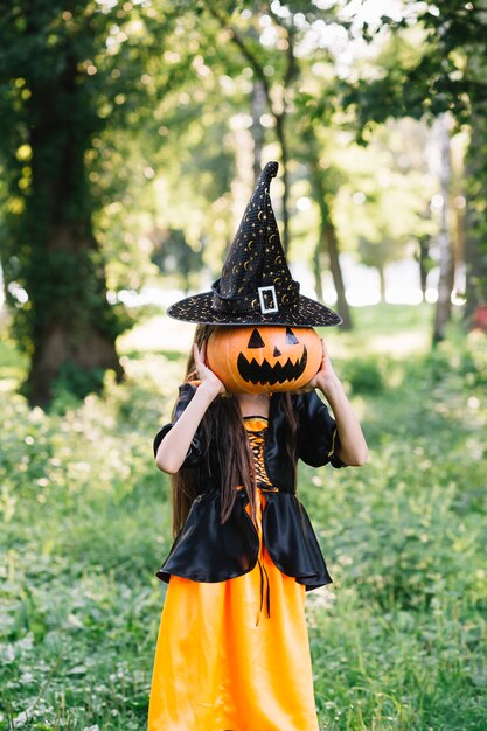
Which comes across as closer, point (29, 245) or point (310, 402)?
point (310, 402)

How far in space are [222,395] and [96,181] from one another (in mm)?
10029

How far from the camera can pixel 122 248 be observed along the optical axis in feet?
42.7

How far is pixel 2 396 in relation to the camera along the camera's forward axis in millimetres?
10359

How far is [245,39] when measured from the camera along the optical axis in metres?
13.6

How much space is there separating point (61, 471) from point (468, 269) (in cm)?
1081

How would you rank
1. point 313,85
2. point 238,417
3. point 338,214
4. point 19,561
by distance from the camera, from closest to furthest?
point 238,417, point 19,561, point 313,85, point 338,214

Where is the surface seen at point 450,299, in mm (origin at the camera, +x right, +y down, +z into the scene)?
(4203, -1342, 17531)

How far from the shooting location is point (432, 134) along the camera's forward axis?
34.3 m

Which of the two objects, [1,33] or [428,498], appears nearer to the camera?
[428,498]

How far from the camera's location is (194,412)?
9.56 ft

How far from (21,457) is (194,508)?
189 inches

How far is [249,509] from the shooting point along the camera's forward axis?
303cm

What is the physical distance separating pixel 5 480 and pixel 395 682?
4.03m

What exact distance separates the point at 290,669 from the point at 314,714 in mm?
200

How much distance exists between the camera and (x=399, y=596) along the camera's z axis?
502 cm

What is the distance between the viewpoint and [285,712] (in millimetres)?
2975

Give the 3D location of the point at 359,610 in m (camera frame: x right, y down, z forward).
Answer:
(0.64, 1.36, 4.80)

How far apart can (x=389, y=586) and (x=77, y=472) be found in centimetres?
330

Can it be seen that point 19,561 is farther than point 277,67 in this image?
No

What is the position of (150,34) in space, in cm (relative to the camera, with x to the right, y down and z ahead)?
(-131, -465, 1211)

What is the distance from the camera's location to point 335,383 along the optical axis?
308 centimetres

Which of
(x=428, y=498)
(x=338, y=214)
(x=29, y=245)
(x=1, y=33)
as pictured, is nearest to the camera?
(x=428, y=498)
